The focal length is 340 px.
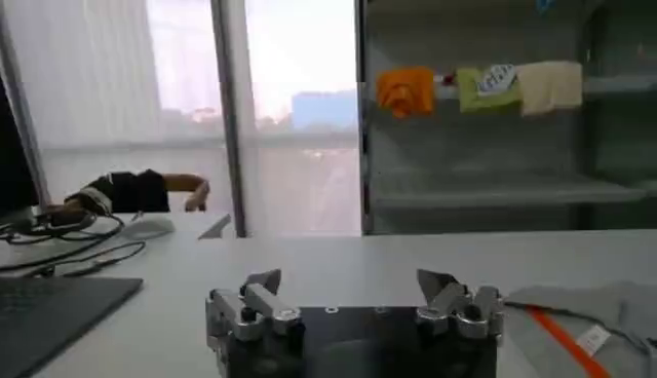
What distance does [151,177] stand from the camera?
1.688 meters

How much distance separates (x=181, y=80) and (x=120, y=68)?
0.344 meters

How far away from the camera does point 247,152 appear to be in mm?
1818

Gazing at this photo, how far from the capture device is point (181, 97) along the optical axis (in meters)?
1.807

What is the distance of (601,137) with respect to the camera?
136.4 centimetres

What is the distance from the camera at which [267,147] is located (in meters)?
1.797

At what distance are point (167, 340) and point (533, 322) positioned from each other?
0.397 meters

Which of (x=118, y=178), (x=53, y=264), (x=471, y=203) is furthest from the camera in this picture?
(x=118, y=178)

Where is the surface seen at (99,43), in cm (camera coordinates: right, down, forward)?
(-121.4, -77.8, 178.9)

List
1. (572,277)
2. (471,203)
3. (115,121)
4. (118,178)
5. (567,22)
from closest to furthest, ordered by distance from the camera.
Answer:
(572,277) → (471,203) → (567,22) → (118,178) → (115,121)

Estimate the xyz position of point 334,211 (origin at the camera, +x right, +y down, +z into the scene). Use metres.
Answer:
(0.039, 0.114, 1.817)

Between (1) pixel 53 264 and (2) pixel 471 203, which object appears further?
(2) pixel 471 203

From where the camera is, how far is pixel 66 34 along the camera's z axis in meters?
1.795

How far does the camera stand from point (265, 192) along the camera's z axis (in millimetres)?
1852

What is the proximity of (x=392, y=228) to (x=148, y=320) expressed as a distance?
1.260 meters

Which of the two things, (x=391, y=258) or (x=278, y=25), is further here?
(x=278, y=25)

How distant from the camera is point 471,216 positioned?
4.960 ft

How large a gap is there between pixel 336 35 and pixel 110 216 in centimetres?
126.3

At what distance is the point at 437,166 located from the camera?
59.12 inches

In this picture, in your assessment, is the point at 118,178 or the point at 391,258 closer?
the point at 391,258

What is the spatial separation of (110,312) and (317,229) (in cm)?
144.2

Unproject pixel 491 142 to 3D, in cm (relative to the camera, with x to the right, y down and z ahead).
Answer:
(71.0, -20.5, 145.7)

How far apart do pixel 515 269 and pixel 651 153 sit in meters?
1.025
